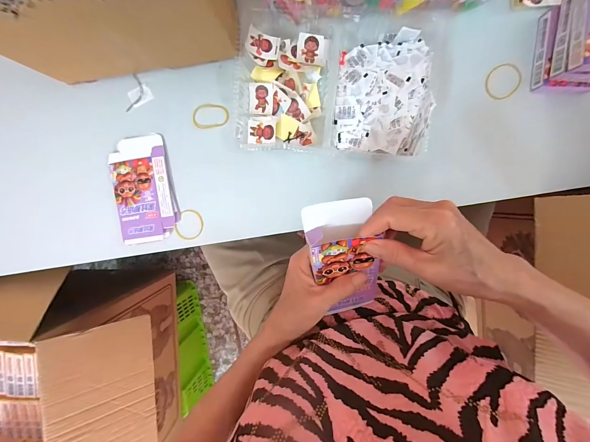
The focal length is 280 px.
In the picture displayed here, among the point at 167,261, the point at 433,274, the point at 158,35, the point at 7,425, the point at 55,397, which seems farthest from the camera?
the point at 167,261

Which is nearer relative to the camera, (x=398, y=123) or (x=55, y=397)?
(x=398, y=123)

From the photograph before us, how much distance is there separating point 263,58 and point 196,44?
8.2 centimetres

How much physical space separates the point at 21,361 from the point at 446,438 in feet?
2.445

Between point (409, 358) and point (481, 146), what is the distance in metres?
0.293

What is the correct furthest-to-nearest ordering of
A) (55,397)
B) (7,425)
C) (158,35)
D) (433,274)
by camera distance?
(7,425), (55,397), (158,35), (433,274)

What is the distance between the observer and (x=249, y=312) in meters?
0.508

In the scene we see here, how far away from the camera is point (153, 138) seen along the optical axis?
40.3 cm

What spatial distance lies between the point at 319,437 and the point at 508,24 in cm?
50.5

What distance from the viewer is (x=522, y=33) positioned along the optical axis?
359mm

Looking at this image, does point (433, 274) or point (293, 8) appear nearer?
point (433, 274)

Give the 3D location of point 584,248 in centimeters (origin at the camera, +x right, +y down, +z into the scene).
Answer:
(36.5, 3.5, 35.7)

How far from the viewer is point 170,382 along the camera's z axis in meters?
0.896

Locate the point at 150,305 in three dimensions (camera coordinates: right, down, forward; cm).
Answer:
(-41.0, 24.1, 80.2)

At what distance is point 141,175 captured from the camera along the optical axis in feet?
1.333

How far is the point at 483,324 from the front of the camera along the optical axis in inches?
30.40

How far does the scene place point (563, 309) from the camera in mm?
236

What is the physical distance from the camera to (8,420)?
55.6 cm

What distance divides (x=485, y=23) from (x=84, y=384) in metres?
0.833

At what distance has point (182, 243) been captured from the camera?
1.361ft

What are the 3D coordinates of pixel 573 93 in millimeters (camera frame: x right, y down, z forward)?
(355, -162, 360)

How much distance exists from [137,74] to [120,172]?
0.457ft
